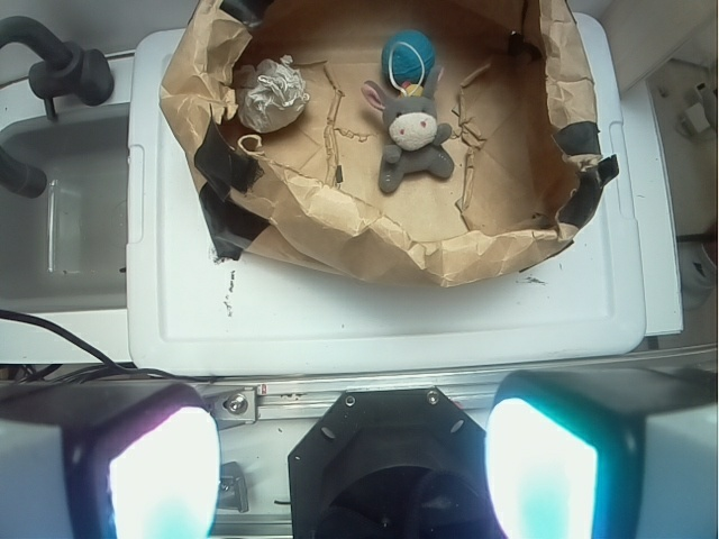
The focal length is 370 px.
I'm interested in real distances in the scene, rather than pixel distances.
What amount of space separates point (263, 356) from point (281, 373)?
0.76 inches

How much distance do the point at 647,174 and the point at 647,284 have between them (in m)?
0.095

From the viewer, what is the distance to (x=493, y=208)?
29.0cm

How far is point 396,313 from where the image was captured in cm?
29.0

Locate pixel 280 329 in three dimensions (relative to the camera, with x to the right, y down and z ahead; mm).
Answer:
(-48, 43, 293)

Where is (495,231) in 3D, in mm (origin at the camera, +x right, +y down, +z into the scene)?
(121, -34, 289)

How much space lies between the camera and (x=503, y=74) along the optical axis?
29.1cm

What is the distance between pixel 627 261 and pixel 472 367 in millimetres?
157

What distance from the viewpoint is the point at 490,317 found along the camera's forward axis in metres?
0.288

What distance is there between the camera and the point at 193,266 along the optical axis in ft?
0.984

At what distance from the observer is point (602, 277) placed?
11.42 inches

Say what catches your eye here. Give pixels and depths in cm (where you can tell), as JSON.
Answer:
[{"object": "white lid", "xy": [371, 320], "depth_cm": 29.0}, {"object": "white paper", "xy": [272, 94], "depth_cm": 25.7}, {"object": "grey bin", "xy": [62, 215]}]

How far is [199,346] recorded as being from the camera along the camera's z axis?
11.60 inches

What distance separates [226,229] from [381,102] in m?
0.145

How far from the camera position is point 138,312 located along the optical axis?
301 millimetres
